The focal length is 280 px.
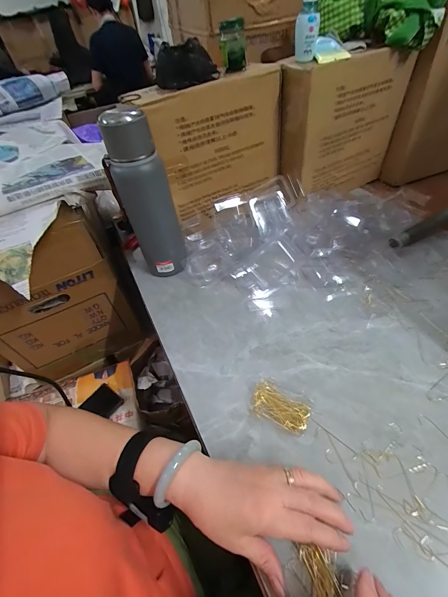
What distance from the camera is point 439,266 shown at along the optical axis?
0.500 metres

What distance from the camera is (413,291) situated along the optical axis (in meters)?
0.467

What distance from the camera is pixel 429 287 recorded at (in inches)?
18.43

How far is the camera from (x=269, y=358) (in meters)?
0.408

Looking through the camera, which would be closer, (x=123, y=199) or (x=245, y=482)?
(x=245, y=482)

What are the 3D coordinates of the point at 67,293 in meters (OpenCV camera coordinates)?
(-0.366, -0.011, 0.648)

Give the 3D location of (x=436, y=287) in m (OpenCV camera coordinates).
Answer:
(0.359, -0.018, 0.466)

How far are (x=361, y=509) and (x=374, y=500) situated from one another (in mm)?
17

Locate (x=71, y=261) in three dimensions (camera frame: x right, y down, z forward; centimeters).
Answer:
(-33.1, -7.9, 59.8)

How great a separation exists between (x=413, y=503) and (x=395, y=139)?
29.77 inches

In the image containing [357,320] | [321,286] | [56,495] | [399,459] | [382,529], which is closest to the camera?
[56,495]

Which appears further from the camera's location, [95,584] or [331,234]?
[331,234]

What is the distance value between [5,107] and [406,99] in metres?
1.447

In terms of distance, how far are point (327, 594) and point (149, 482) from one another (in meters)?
0.184

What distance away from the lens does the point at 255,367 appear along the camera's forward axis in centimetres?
40.1

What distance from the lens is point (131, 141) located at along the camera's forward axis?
0.410 m

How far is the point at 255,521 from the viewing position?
239 mm

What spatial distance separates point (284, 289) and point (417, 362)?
224 mm

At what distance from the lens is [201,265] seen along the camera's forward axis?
58.0 cm

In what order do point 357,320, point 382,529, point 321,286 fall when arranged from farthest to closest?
point 321,286 → point 357,320 → point 382,529

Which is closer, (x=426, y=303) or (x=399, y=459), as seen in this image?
(x=399, y=459)

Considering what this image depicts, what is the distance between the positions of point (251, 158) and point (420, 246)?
0.383 metres

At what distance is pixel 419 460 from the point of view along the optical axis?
306 millimetres
